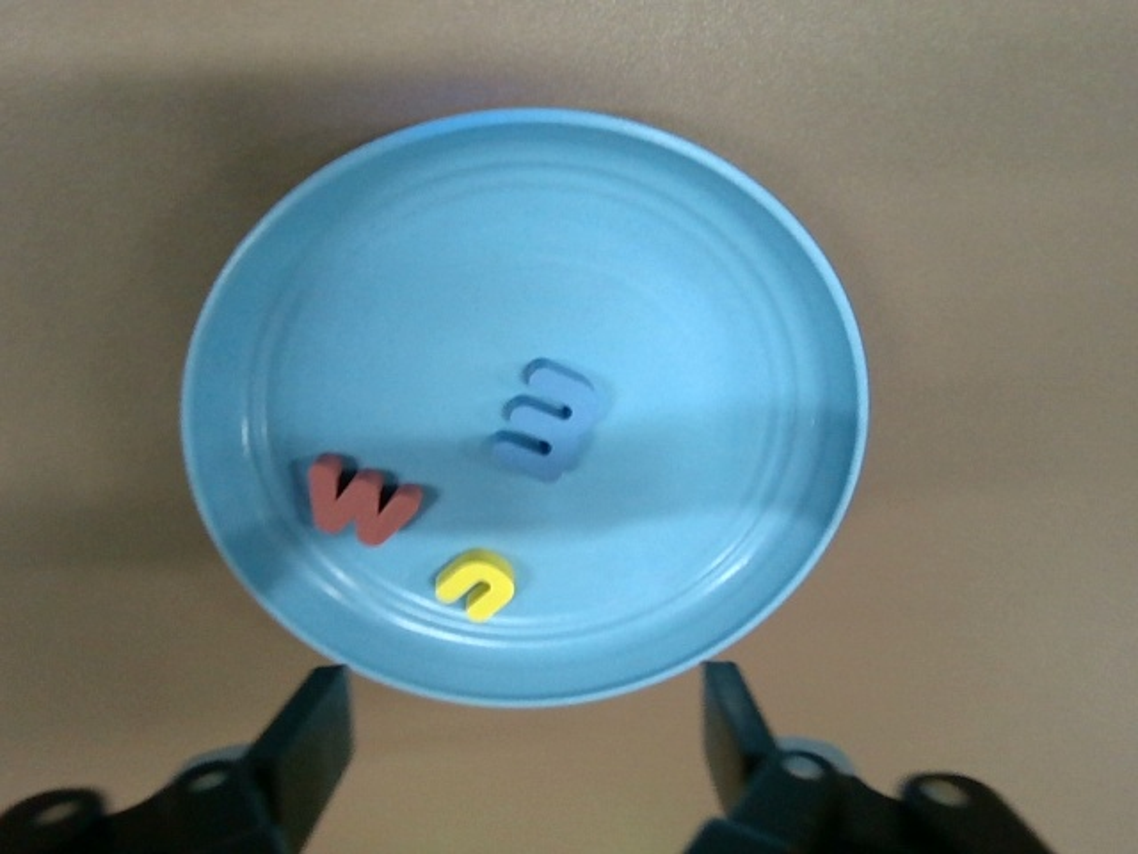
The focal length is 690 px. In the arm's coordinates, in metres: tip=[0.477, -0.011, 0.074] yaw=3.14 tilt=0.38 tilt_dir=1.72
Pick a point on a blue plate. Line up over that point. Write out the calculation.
Blue plate: at (475, 257)
Spot straight below the gripper: (523, 503)
Error right in the image ≈ -0.009 m
Error up in the image ≈ 0.083 m
Image right, in the arm's axes = (cos(yaw), sin(yaw)) = (cos(3.14), sin(3.14)) = (-1.000, 0.002)
Image up, in the arm's axes = (-sin(yaw), cos(yaw)) = (-0.002, -1.000)
Move = error right × image right + error up × image up = -0.009 × (-1.000, 0.002) + 0.083 × (-0.002, -1.000) = (0.009, -0.083) m
New position = tip + move = (0.477, -0.011) + (0.009, -0.083) = (0.486, -0.094) m
Distance to move = √(0.009² + (-0.083)²) = 0.083 m
Lined up to begin with (within 0.02 m)? 0.083 ≥ 0.02, so no
